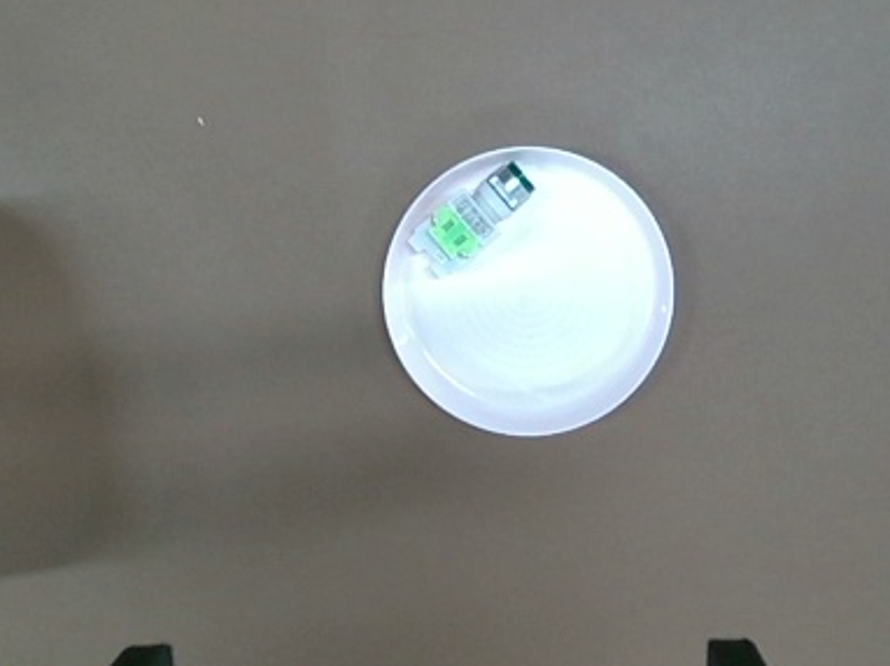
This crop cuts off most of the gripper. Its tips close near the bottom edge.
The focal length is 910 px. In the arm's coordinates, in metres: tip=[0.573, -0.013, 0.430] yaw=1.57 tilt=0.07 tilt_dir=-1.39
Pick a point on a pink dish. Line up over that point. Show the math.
Pink dish: pixel (555, 352)
Where the gripper would land: (523, 339)
Error right in the picture ≈ 0.021 m
Error up in the picture ≈ -0.009 m
Picture right, in the arm's axes = (cos(yaw), sin(yaw)) = (cos(1.57), sin(1.57)) = (0.001, 1.000)
Picture up, in the arm's axes = (-sin(yaw), cos(yaw)) = (-1.000, 0.001)
Move = error right × picture right + error up × picture up = 0.021 × (0.001, 1.000) + (-0.009) × (-1.000, 0.001) = (0.009, 0.021) m
New position = tip + move = (0.573, -0.013) + (0.009, 0.021) = (0.582, 0.008) m
Length of the move = √(0.009² + 0.021²) = 0.023 m
Already lined up (within 0.02 m)? 0.023 ≥ 0.02, so no
